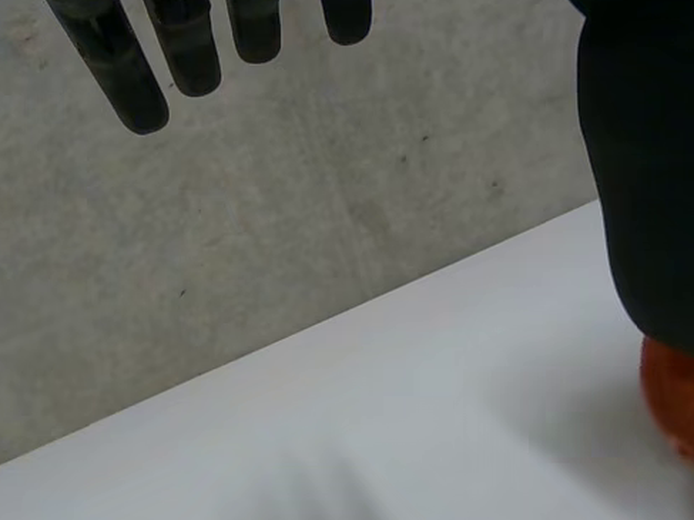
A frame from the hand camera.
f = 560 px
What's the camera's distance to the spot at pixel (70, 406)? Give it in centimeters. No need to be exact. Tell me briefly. Approximately 63 cm.
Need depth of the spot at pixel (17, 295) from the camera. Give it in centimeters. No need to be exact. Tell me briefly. 60 cm, roughly.
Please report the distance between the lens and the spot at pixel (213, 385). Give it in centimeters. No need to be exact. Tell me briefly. About 63 cm from the camera.
